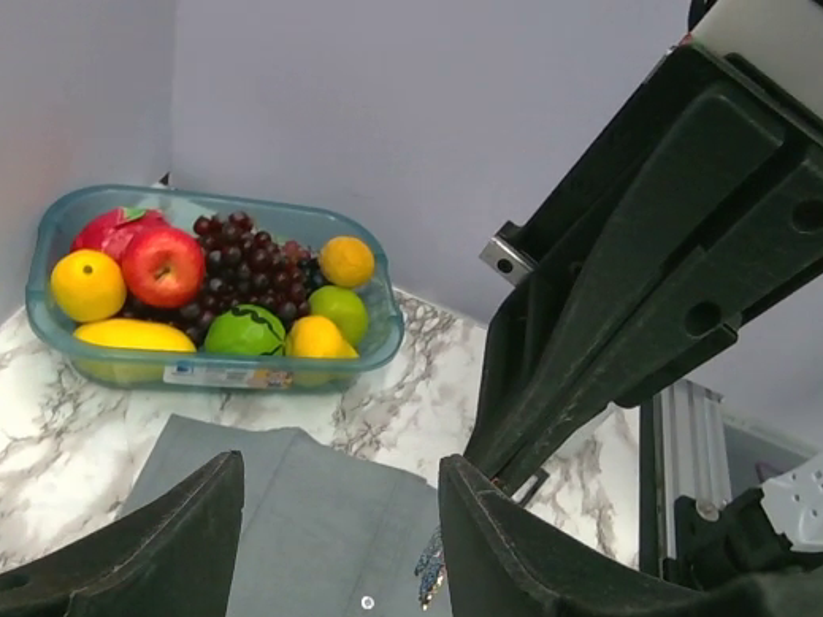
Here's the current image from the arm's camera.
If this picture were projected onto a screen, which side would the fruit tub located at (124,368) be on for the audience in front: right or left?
Left.
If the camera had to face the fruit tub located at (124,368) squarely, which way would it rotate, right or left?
Left.
